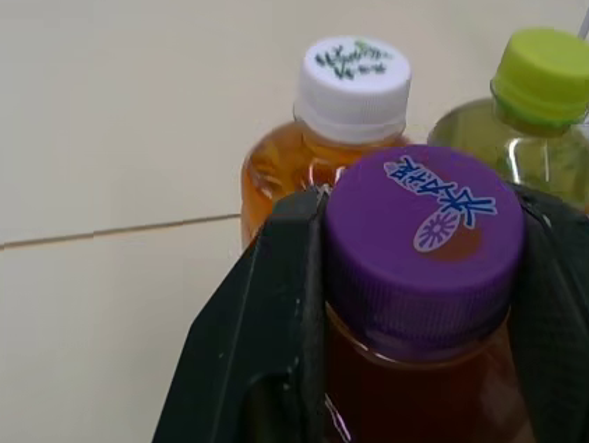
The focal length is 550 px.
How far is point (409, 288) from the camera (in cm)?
7.4
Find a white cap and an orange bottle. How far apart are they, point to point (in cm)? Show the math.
White cap: pixel (353, 77), depth ≈ 13.1 cm
Orange bottle: pixel (351, 105), depth ≈ 13.0 cm
Difference across the image ≈ 0.7 cm
Depth difference = 13.1 - 13.0 = 0.1 cm
Straight-line distance = √(difference across the image² + depth difference²) = √(0.7² + 0.1²) = 0.7 cm
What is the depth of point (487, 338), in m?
0.084
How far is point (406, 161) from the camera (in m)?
0.096
